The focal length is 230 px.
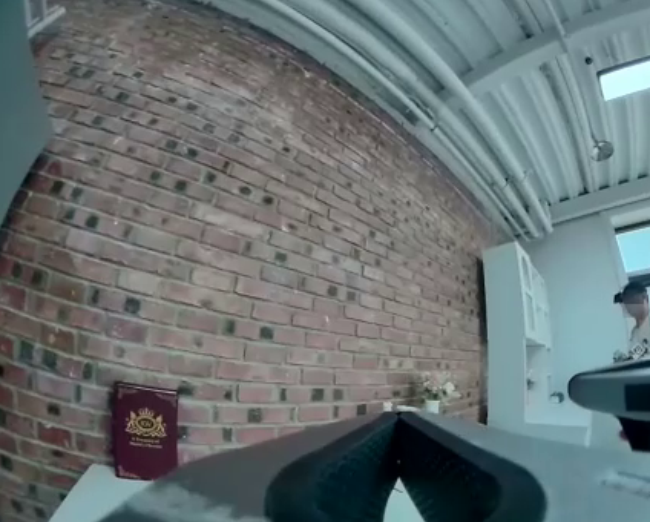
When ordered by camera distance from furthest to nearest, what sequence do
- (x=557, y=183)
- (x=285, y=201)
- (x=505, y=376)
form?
1. (x=557, y=183)
2. (x=505, y=376)
3. (x=285, y=201)

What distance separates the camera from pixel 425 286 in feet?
3.40

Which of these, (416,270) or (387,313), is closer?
(387,313)

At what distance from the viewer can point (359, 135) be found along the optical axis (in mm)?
1102

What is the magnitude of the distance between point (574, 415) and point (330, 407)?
4.830 feet

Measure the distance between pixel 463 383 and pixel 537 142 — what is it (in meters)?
2.04

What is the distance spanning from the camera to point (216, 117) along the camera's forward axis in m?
0.76

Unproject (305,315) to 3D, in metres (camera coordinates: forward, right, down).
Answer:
(0.724, -0.063, 0.169)

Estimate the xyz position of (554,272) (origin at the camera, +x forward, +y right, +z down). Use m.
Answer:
(1.581, 2.246, 0.043)

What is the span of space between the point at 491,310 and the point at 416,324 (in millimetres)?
654

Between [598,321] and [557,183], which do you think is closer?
[598,321]

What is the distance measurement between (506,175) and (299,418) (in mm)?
2062

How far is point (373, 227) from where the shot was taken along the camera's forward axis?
3.194 ft

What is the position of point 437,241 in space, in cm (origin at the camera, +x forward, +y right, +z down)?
(119.7, 62.4, -12.2)

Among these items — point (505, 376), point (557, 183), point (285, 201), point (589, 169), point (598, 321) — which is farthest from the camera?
point (557, 183)

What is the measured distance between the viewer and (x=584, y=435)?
42.9 cm

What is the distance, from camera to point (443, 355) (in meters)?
0.97

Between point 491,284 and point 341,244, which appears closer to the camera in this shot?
point 341,244

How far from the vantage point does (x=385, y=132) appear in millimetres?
1231

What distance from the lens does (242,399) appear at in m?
0.56

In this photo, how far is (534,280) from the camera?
1265 millimetres

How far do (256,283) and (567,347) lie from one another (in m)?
2.47

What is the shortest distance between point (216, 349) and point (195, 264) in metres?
0.23
